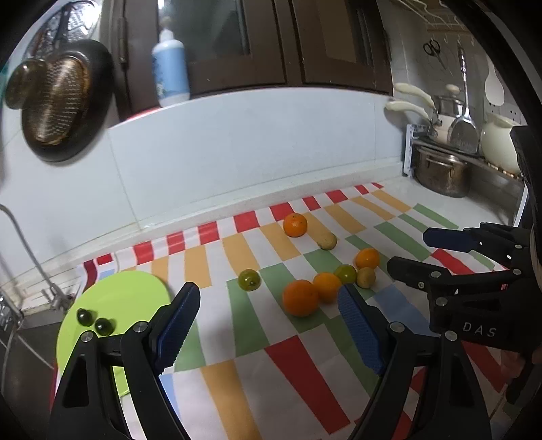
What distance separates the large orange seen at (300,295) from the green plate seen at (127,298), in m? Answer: roughly 0.25 m
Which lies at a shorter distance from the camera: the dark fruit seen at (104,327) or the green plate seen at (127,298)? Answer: The dark fruit.
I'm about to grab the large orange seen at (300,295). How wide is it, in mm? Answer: Best guess: 38 mm.
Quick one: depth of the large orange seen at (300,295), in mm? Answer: Approximately 204 mm.
